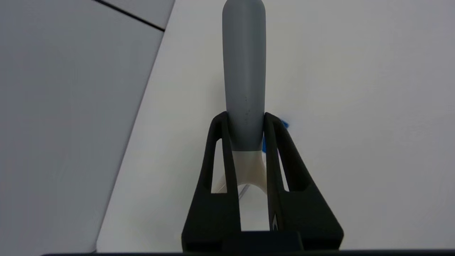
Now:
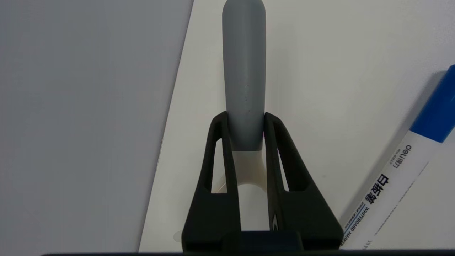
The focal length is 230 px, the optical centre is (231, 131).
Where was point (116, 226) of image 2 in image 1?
[91, 193]
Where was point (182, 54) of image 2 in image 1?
[147, 80]
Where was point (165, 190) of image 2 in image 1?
[129, 171]
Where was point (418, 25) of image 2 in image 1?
[270, 95]
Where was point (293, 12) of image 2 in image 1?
[215, 71]
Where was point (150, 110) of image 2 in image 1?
[122, 116]
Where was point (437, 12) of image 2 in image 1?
[277, 91]
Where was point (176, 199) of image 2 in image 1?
[136, 178]
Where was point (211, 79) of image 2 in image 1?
[165, 101]
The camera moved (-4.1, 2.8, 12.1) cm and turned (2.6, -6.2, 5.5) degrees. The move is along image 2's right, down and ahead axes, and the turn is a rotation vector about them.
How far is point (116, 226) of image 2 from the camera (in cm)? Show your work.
Match in image 1: (91, 193)
Lens distortion: small
Without the rotation = (91, 193) rotated by (-2.6, 6.2, -5.5) degrees = (128, 212)
Parallax in y = 212 - 226 = -14 px
Pixels from centre = 212 - 131 = 81 px
Depth = (focal length × move down - pixels from centre × move ahead) / parallax = (230 × 2.8 - 81 × 12.1) / (-14) = (644 - 980.1) / (-14) = -336.1 / (-14) = 24.0 cm
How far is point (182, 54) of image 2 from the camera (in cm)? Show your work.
Match in image 1: (147, 80)
Lens distortion: small
Without the rotation = (147, 80) rotated by (-2.6, 6.2, -5.5) degrees = (171, 99)
Parallax in y = 99 - 54 = 45 px
Pixels from centre = 99 - 131 = -32 px
Depth = (focal length × move down - pixels from centre × move ahead) / parallax = (230 × 2.8 - (-32) × 12.1) / 45 = (644 - (-387.2)) / 45 = 1031.2 / 45 = 22.9 cm
